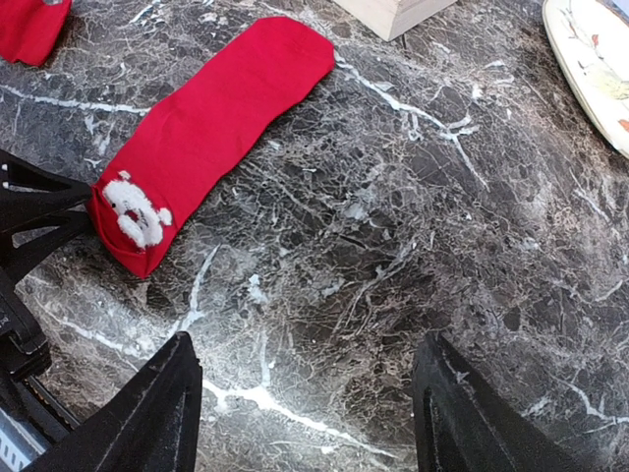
Operator: From the camera's viewpoint, is the spot at pixel <64, 48> closer in than the spot at pixel <430, 296>? Reply YES or NO.
Robot: NO
Operator: What's the range from the camera to the spot at pixel <265, 374>? Use a full sentence.
Robot: The spot at pixel <265, 374> has a depth from the camera of 19.9 cm.
Operator: Quick one: depth of the spot at pixel <313, 389>? Use a full sentence.
Robot: The camera sees the spot at pixel <313, 389> at a depth of 19.7 cm.
Operator: I'm wondering how far the spot at pixel <430, 296> is from the spot at pixel <265, 374>. Use a full sentence.
Robot: Measured in 3D, the distance from the spot at pixel <265, 374> to the spot at pixel <430, 296> is 11.5 cm.
Operator: Give the depth of the spot at pixel <68, 301> relative to the camera. Use a full sentence.
Robot: Measured from the camera, the spot at pixel <68, 301> is 20.6 cm away.
Operator: Say the depth of the spot at pixel <378, 117>. Use a full sentence.
Robot: The spot at pixel <378, 117> has a depth from the camera of 21.8 cm.
Operator: Range to the spot at pixel <373, 264>? Use a full sentence.
Robot: As far as I can tell, the spot at pixel <373, 264> is 20.6 cm from the camera.
Operator: For the log: distance between the spot at pixel <64, 48> and the spot at pixel <68, 301>? Use a full sentence.
Robot: The Euclidean distance from the spot at pixel <64, 48> to the spot at pixel <68, 301> measures 24.1 cm.
